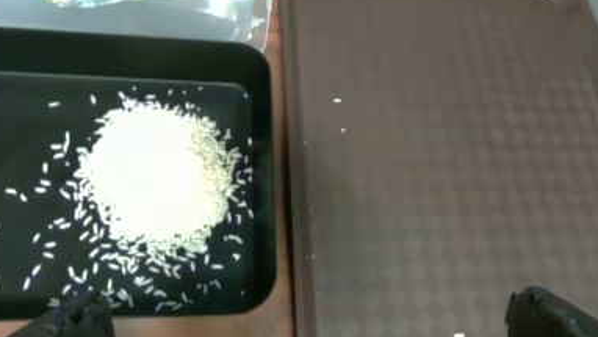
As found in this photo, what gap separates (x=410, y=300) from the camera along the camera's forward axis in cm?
34.5

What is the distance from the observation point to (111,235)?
32.8cm

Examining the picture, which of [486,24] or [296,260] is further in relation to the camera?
[486,24]

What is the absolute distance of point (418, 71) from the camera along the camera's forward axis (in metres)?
0.421

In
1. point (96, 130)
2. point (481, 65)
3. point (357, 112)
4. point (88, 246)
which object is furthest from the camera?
point (481, 65)

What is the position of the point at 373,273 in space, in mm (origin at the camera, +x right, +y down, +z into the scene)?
(50, 70, 348)

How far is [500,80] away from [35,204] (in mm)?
372

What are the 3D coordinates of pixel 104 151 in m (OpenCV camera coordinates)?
(-0.133, -0.012, 0.348)

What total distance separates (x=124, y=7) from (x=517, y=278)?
1.135 ft

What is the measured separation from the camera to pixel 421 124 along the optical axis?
40.1 cm

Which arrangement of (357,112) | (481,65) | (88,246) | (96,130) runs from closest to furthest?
1. (88,246)
2. (96,130)
3. (357,112)
4. (481,65)

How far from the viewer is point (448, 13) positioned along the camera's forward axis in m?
0.453

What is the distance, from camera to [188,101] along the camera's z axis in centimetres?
37.6

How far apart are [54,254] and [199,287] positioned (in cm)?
9.1

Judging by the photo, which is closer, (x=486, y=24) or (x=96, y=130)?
(x=96, y=130)

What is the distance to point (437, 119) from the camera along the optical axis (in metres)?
0.405

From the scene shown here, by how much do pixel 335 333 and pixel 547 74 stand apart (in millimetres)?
296

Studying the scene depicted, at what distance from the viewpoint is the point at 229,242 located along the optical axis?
34.0 centimetres

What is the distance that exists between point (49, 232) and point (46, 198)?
0.023 m

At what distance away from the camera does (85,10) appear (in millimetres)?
373

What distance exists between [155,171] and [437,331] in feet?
0.708

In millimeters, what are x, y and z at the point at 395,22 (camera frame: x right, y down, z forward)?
(85, -128, 438)

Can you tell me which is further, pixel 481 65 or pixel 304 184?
pixel 481 65
